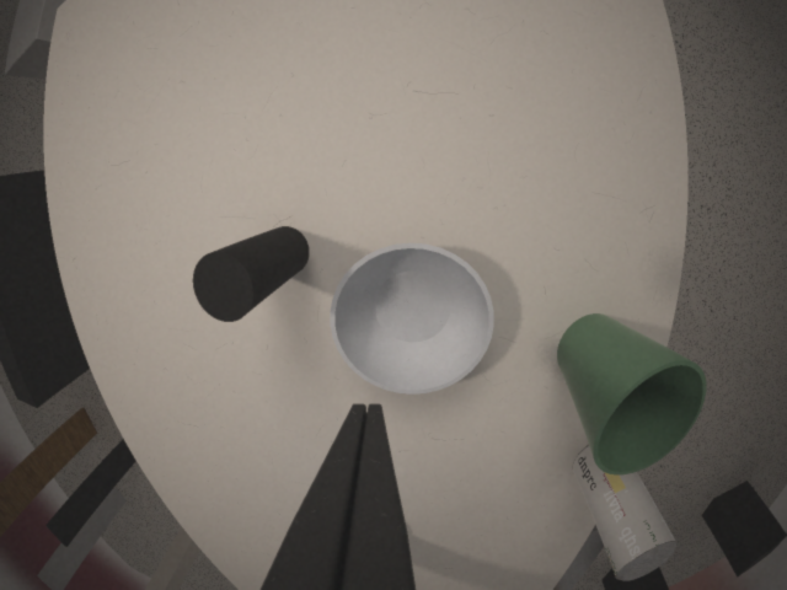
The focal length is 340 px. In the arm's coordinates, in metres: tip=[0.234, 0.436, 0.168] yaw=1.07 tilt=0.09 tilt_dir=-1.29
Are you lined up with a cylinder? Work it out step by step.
Cylinder: pixel (249, 272)
Where the gripper would land: (394, 296)
Offset right in the picture ≈ -0.059 m
Offset up in the picture ≈ 0.039 m
Picture right, in the arm's axes = (cos(yaw), sin(yaw)) = (cos(1.07), sin(1.07)) = (0.480, 0.877)
Picture up, in the arm's axes = (-sin(yaw), cos(yaw)) = (-0.877, 0.480)
Move = offset right × picture right + offset up × picture up = -0.059 × (0.480, 0.877) + 0.039 × (-0.877, 0.480) = (-0.063, -0.033) m
New position = tip + move = (0.234, 0.436) + (-0.063, -0.033) = (0.171, 0.403) m
Distance to move = √((-0.063)² + (-0.033)²) = 0.071 m
Lined up (within 0.02 m)? 0.071 ≥ 0.02, so no
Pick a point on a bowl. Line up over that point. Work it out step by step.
Bowl: pixel (412, 318)
Where the gripper would land: (394, 296)
Offset right in the picture ≈ 0.012 m
Offset up in the picture ≈ -0.016 m
Picture right, in the arm's axes = (cos(yaw), sin(yaw)) = (cos(1.07), sin(1.07)) = (0.480, 0.877)
Picture up, in the arm's axes = (-sin(yaw), cos(yaw)) = (-0.877, 0.480)
Move = offset right × picture right + offset up × picture up = 0.012 × (0.480, 0.877) + (-0.016) × (-0.877, 0.480) = (0.020, 0.003) m
New position = tip + move = (0.234, 0.436) + (0.020, 0.003) = (0.254, 0.439) m
Distance to move = √(0.020² + 0.003²) = 0.02022 m
Lined up before moving (within 0.02 m)? 0.02022 ≥ 0.02, so no
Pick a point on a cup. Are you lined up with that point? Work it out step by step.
Cup: pixel (610, 375)
Where the gripper would land: (394, 296)
Offset right in the picture ≈ 0.121 m
Offset up in the picture ≈ -0.018 m
Picture right, in the arm's axes = (cos(yaw), sin(yaw)) = (cos(1.07), sin(1.07)) = (0.480, 0.877)
Picture up, in the arm's axes = (-sin(yaw), cos(yaw)) = (-0.877, 0.480)
Move = offset right × picture right + offset up × picture up = 0.121 × (0.480, 0.877) + (-0.018) × (-0.877, 0.480) = (0.074, 0.097) m
New position = tip + move = (0.234, 0.436) + (0.074, 0.097) = (0.308, 0.533) m
Distance to move = √(0.074² + 0.097²) = 0.122 m
Lined up (within 0.02 m)? 0.122 ≥ 0.02, so no
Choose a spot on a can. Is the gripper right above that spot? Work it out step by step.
Can: pixel (625, 519)
Where the gripper would land: (394, 296)
Offset right in the picture ≈ 0.180 m
Offset up in the picture ≈ -0.147 m
Picture right, in the arm's axes = (cos(yaw), sin(yaw)) = (cos(1.07), sin(1.07)) = (0.480, 0.877)
Picture up, in the arm's axes = (-sin(yaw), cos(yaw)) = (-0.877, 0.480)
Move = offset right × picture right + offset up × picture up = 0.180 × (0.480, 0.877) + (-0.147) × (-0.877, 0.480) = (0.215, 0.087) m
New position = tip + move = (0.234, 0.436) + (0.215, 0.087) = (0.449, 0.523) m
Distance to move = √(0.215² + 0.087²) = 0.232 m
Lined up (within 0.02 m)? 0.232 ≥ 0.02, so no
